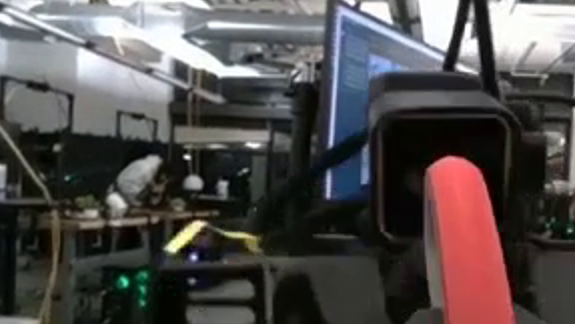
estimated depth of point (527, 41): 5.07 meters
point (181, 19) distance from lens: 5.88 meters
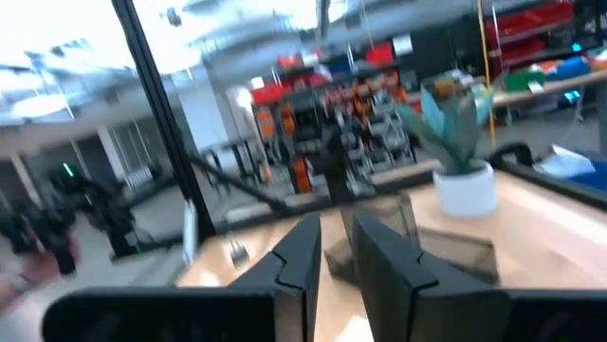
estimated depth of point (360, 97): 2.25 meters
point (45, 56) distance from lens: 3.96 meters
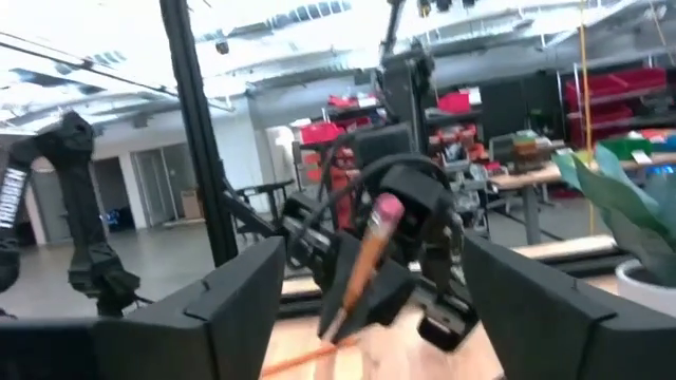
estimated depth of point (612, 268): 0.54 meters
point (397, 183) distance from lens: 0.27 meters
